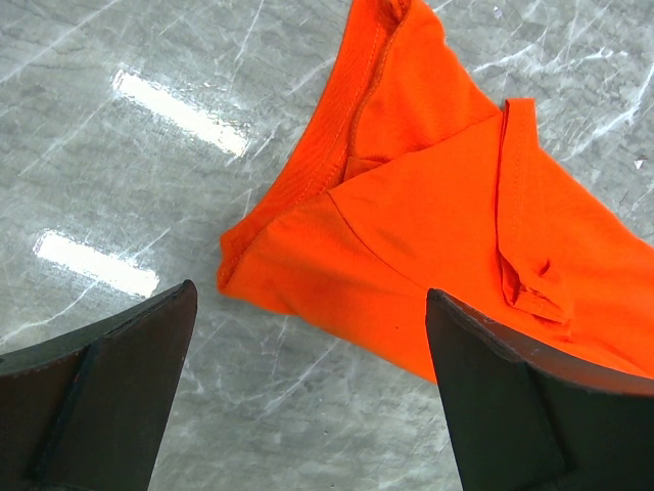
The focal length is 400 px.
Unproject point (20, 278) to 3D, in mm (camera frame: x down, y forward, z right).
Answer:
(17, 213, -164)

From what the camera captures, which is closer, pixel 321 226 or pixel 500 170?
pixel 321 226

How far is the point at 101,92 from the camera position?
21.1 centimetres

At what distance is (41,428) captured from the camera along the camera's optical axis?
0.231ft

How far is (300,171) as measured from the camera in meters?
0.24

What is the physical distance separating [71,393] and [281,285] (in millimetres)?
159

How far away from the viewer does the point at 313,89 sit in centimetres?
24.2

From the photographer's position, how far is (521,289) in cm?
27.3

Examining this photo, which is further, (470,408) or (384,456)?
(384,456)

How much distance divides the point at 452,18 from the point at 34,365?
11.43 inches

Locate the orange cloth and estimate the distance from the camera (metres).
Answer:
(439,225), 0.258 metres

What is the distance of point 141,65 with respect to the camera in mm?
214

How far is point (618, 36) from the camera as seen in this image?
30.2 centimetres

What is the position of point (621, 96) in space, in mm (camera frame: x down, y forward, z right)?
(-119, 312, 233)

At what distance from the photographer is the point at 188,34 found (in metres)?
0.22

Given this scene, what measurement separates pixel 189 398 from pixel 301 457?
0.298 ft

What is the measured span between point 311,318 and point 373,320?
1.68 inches
